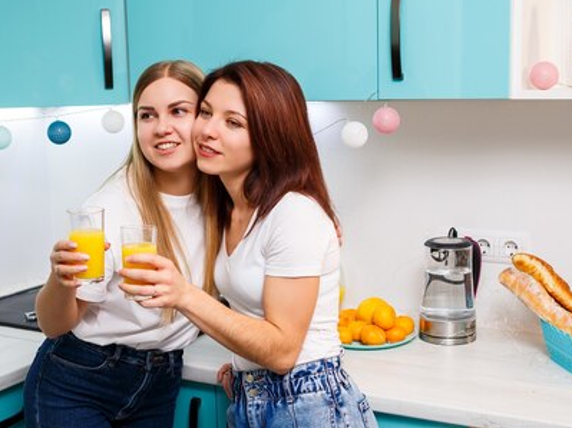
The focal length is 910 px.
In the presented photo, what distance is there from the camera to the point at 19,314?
2.47 metres

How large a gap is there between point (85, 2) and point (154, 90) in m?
0.58

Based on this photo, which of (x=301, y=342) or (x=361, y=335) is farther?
(x=361, y=335)

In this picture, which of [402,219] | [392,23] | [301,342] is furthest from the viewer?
[402,219]

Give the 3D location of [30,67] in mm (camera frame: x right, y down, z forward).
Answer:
(-646, -370, 2304)

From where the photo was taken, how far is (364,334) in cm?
216

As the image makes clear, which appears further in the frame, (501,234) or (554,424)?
(501,234)

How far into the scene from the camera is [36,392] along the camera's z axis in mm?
1889

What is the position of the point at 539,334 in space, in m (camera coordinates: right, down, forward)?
(0.63, 0.30, 2.26)

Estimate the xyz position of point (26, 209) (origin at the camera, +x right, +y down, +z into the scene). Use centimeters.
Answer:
(-81, -1, 281)

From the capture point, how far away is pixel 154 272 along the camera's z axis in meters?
1.51

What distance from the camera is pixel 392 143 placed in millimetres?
2374

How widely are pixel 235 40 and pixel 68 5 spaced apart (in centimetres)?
46

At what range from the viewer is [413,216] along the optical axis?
2.38 m

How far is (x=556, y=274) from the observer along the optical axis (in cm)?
216

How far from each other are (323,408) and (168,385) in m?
0.48

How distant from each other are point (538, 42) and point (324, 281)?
82 cm

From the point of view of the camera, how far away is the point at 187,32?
7.23ft

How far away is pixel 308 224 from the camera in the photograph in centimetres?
162

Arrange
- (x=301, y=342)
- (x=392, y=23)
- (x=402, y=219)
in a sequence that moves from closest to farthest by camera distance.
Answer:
(x=301, y=342), (x=392, y=23), (x=402, y=219)

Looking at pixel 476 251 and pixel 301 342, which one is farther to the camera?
pixel 476 251

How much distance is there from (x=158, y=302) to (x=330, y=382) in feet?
1.26

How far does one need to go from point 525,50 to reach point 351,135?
0.42 m
